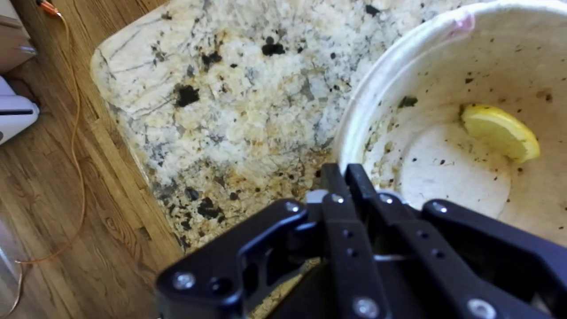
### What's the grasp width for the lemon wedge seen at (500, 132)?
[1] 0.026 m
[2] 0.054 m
1

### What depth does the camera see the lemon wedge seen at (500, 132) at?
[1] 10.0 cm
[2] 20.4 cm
2

